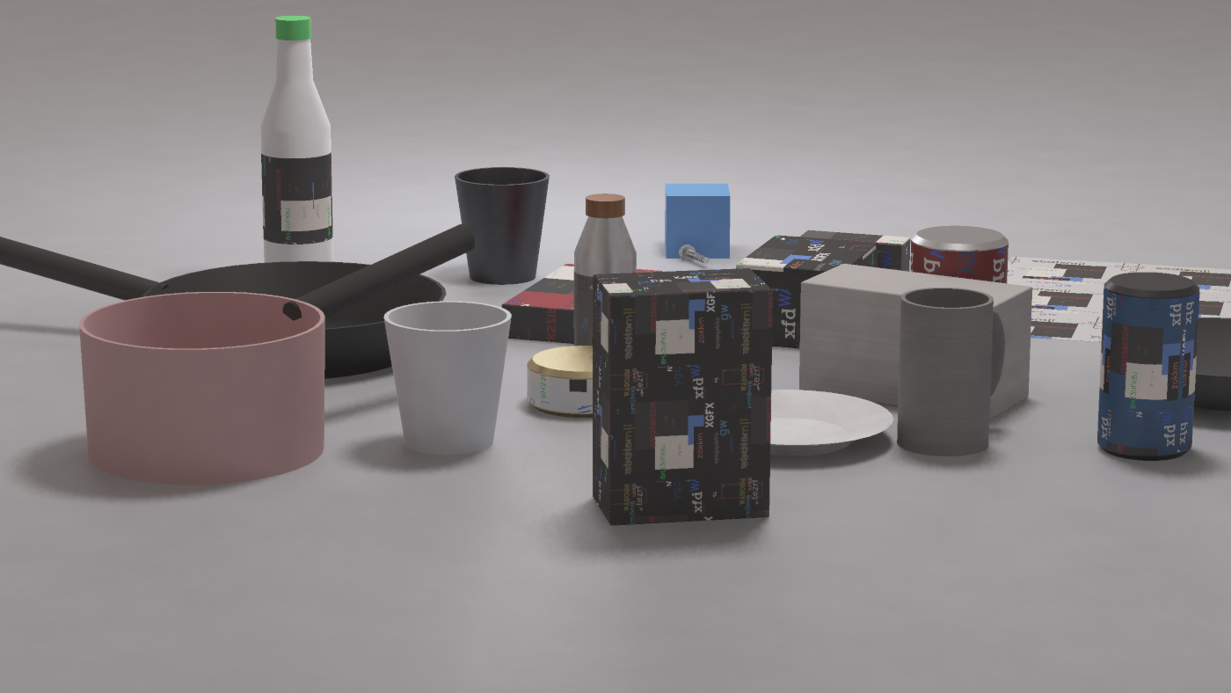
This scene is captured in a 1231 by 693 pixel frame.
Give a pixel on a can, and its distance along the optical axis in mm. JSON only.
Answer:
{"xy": [1147, 366], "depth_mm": 2105}

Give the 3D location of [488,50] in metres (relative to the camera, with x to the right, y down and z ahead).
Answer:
(-0.164, -0.383, 3.940)

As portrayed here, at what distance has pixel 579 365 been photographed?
2239 mm

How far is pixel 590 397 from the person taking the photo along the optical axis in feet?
7.29

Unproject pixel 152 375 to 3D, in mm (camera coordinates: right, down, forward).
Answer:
(-311, 20, 2047)

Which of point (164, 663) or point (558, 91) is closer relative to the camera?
point (164, 663)

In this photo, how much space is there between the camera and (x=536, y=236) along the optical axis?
2.65 m

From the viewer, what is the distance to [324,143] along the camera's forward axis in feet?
8.56

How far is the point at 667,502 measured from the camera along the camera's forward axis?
198.1 cm

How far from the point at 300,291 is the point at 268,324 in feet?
1.06

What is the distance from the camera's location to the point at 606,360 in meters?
1.97

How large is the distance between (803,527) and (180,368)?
431 millimetres

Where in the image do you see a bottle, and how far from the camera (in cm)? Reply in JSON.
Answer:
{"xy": [295, 155], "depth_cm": 259.6}

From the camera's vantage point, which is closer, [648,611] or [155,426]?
[648,611]

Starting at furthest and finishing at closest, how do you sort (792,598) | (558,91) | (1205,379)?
1. (558,91)
2. (1205,379)
3. (792,598)

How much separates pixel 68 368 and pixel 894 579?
2.567 feet

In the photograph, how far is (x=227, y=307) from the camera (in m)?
2.20

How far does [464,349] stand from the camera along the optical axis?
2.11 m
